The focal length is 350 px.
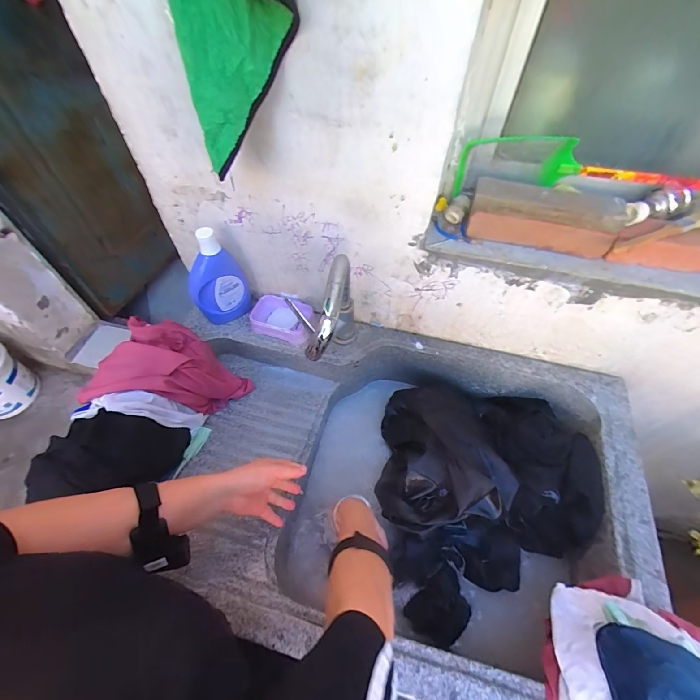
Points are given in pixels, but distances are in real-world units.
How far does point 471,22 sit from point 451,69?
0.128 ft

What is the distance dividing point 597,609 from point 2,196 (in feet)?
5.984

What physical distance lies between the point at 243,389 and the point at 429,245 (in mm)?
464

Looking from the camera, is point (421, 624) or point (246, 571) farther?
point (421, 624)

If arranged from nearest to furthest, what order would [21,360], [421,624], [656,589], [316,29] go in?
[316,29], [656,589], [421,624], [21,360]

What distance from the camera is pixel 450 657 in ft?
1.458

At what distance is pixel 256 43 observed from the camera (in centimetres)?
35.8

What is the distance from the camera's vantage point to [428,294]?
0.639 metres

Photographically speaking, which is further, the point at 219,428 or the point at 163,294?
the point at 163,294

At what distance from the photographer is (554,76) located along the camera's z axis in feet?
1.533

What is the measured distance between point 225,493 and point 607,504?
0.584 meters

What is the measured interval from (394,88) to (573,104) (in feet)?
0.950

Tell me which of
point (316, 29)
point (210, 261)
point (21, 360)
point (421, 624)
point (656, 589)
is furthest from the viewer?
point (21, 360)

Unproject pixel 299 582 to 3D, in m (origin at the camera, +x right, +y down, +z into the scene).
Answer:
(-0.086, 0.395, 0.590)

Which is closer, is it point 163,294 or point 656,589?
point 656,589

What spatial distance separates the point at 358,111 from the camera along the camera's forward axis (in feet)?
1.393

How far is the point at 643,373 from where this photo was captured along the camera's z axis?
66.3 centimetres

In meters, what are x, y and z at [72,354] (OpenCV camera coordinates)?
(-1.208, 0.021, 1.512)

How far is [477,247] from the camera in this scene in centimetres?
53.4

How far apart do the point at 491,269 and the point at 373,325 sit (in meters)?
0.273

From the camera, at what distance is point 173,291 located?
1.786 m

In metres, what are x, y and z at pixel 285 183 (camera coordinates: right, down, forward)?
(-0.102, -0.262, 0.545)

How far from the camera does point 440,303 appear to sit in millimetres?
649
